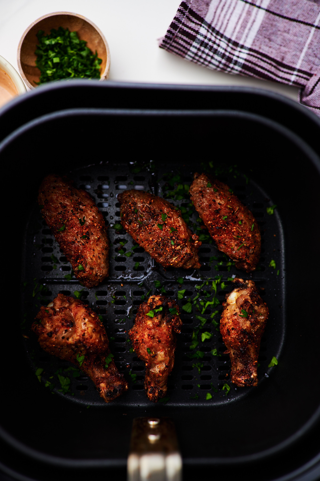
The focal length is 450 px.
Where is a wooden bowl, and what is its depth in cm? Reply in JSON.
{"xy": [56, 23], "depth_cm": 37.4}
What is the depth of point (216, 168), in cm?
39.7
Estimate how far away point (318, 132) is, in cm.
32.1
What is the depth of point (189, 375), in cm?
38.8
